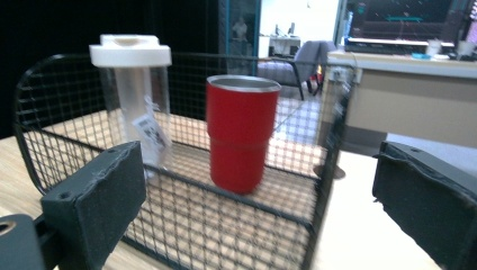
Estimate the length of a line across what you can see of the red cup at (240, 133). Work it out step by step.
Actual span ≈ 7.4 cm
Opposite edges: (207, 128), (269, 139)
Span in the image = sqrt((269 - 207)^2 + (139 - 128)^2) = 63 px
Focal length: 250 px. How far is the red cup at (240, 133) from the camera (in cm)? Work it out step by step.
Depth = focal length * actual span / span in the image = 250 * 7.4 / 63 = 29.4 cm
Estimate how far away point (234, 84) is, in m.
0.32
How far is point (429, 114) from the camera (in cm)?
130.2
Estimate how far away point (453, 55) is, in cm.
136.0
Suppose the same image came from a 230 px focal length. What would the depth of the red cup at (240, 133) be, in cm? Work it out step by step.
Depth = focal length * actual span / span in the image = 230 * 7.4 / 63 = 27.0 cm
